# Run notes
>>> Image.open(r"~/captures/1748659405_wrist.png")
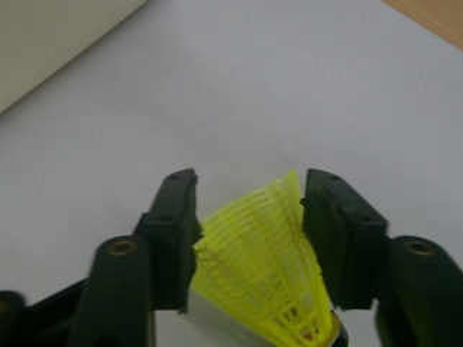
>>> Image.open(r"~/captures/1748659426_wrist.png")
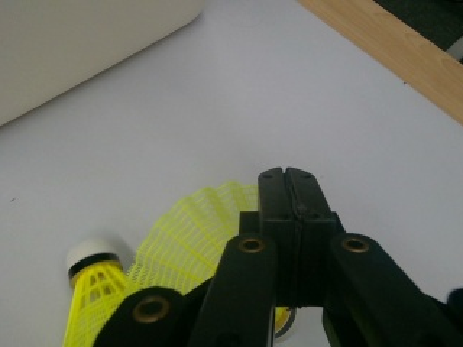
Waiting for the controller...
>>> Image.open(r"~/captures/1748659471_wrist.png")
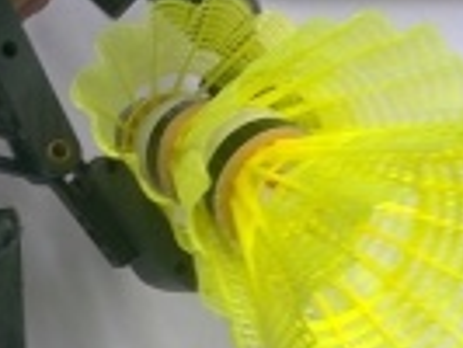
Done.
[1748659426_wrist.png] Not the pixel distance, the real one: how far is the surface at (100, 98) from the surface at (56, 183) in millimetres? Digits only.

71

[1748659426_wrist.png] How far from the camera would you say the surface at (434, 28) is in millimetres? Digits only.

1293

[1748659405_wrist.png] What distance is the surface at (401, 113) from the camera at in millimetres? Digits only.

176

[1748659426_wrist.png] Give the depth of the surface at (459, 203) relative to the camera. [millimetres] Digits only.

230

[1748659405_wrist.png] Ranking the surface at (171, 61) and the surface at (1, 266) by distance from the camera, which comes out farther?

surface at (171, 61)

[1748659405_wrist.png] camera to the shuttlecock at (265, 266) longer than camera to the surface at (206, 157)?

no

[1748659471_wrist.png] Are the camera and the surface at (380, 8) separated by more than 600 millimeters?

no

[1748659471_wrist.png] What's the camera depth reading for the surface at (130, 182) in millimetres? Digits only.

166

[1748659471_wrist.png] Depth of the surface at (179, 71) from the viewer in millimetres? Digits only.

172

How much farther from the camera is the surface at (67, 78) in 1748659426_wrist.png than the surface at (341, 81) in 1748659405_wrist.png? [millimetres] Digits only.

54

